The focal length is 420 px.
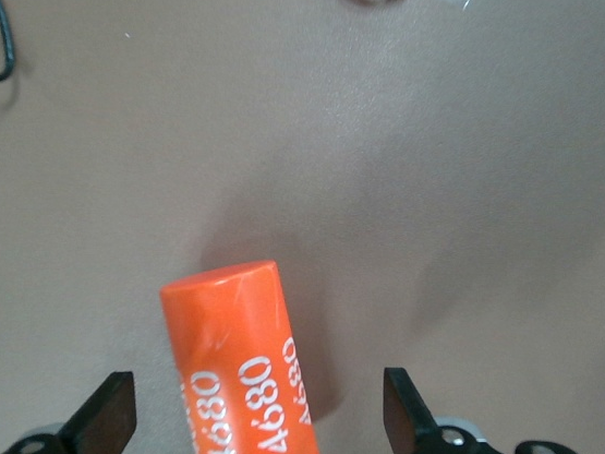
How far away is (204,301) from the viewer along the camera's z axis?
0.143 meters

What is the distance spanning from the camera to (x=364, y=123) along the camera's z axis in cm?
18.2

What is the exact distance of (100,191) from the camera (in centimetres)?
18.5

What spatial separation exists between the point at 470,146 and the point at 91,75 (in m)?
0.169

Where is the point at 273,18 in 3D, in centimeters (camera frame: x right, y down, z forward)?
(-1.3, -9.1, 18.1)

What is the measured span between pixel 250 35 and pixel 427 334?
15.1cm

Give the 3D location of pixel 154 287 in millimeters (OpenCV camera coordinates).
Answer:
(-66, 27, 186)

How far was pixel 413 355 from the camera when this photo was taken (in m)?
0.185

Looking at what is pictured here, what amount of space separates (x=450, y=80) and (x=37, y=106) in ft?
0.599

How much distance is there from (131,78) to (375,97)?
0.353ft

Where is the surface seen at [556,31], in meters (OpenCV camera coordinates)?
(0.107, -0.082, 0.179)

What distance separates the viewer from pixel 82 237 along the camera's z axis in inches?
7.30

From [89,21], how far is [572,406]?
26.9 centimetres

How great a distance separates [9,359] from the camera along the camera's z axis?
18.8cm

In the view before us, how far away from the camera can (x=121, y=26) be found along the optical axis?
0.182m

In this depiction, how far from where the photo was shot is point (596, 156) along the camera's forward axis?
0.590 ft

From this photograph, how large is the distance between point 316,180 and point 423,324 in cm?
7.7

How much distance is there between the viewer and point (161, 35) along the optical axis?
0.182 m
